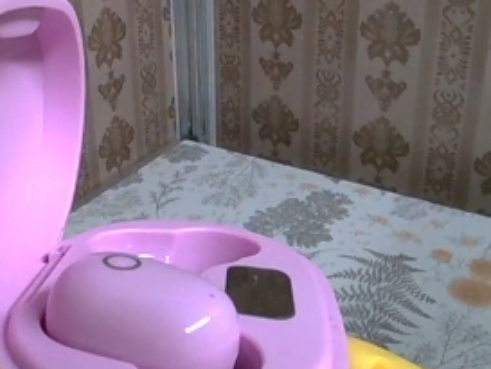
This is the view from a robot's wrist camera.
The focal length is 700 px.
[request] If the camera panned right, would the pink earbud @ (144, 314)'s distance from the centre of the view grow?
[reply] Yes
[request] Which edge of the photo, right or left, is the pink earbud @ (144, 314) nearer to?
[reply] Left
